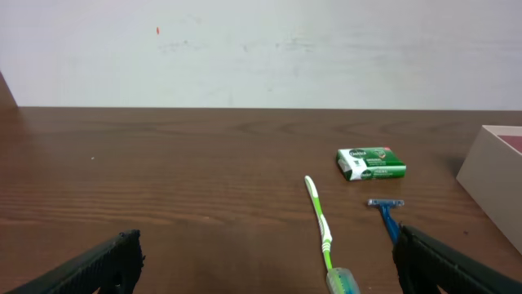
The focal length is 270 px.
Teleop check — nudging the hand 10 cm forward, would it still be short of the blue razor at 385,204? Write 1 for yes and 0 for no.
1

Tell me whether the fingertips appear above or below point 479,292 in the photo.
above

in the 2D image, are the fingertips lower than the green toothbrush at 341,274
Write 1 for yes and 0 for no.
0

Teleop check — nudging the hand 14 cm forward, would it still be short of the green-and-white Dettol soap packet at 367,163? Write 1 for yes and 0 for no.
1

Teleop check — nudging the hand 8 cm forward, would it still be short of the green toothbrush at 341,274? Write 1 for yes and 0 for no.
1

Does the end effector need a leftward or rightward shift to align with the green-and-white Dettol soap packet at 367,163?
right

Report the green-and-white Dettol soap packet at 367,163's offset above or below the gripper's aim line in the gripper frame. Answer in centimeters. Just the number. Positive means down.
11.8

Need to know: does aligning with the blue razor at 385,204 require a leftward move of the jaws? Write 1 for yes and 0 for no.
0

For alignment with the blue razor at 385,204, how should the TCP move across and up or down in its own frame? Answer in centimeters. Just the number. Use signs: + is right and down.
15.7, 14.2

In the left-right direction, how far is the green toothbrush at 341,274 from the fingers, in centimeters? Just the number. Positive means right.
7.6

